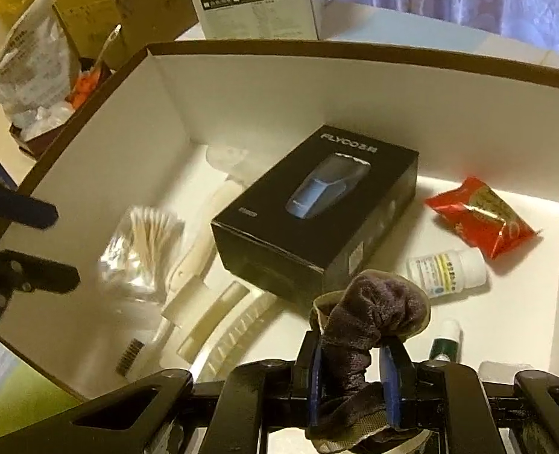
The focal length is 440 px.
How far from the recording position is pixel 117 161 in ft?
1.14

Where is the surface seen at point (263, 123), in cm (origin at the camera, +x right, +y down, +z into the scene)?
(-1.4, -8.4, 36.0)

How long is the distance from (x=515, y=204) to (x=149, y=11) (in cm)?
110.4

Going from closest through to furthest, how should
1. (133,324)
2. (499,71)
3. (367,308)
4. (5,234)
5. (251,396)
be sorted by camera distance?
(251,396) < (367,308) < (499,71) < (5,234) < (133,324)

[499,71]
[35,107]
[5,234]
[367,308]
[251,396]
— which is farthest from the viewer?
[35,107]

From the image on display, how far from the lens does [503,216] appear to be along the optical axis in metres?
0.27

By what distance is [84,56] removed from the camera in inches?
44.55

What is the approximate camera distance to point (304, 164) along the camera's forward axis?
0.29 metres

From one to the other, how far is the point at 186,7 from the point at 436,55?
3.828 ft

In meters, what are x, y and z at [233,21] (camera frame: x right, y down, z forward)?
(-0.059, -0.232, 0.475)

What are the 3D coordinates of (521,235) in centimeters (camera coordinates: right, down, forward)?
(16.0, 0.5, 26.9)

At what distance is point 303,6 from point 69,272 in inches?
14.48

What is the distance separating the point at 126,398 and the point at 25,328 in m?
0.23

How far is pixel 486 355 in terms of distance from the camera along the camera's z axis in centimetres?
24.4

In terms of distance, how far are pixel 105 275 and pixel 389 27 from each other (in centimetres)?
40.4

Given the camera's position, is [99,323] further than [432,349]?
Yes

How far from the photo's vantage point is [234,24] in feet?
1.57

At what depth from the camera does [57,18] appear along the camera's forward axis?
0.99 metres

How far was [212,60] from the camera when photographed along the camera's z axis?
12.81 inches

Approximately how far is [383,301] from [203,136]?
1.076ft

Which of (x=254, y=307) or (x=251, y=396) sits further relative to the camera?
(x=254, y=307)

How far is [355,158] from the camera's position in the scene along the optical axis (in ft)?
0.97

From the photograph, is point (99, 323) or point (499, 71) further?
point (99, 323)
